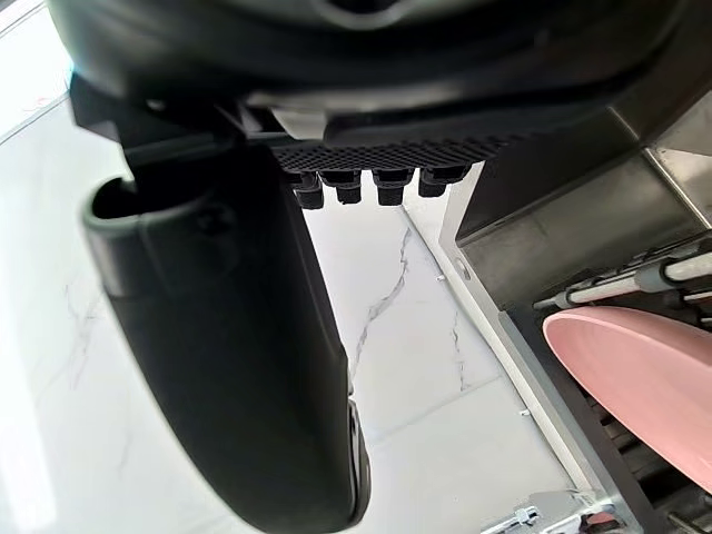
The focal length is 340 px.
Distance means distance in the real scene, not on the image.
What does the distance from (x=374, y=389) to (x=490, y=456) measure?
6.58 inches

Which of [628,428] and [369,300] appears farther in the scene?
[369,300]

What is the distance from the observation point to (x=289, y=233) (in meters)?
0.054

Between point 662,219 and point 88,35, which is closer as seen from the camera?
point 88,35

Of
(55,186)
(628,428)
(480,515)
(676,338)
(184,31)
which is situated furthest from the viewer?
(55,186)

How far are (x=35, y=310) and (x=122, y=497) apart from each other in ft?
1.185

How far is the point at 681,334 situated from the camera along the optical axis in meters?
0.139

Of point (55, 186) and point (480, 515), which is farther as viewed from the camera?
point (55, 186)

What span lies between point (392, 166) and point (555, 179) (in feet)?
0.898

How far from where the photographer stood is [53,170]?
658 millimetres

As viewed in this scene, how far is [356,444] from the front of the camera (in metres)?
0.077

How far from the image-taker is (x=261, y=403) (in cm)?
5.4

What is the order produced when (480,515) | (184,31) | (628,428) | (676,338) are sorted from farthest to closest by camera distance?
(480,515) > (628,428) > (676,338) > (184,31)

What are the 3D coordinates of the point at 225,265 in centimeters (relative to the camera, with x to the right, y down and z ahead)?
(-1.9, -0.1, 4.8)

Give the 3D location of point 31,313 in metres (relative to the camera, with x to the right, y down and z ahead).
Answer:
(-0.587, 0.076, 0.591)

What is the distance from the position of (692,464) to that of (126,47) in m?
0.346

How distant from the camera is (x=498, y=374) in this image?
0.446 meters

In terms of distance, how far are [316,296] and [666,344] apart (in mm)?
158

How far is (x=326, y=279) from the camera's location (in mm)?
513

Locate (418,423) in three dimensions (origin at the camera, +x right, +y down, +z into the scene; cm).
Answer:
(7.6, 20.4, 45.0)

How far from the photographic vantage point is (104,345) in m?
0.551

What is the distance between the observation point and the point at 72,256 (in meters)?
0.603

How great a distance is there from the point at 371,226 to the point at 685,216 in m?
0.355
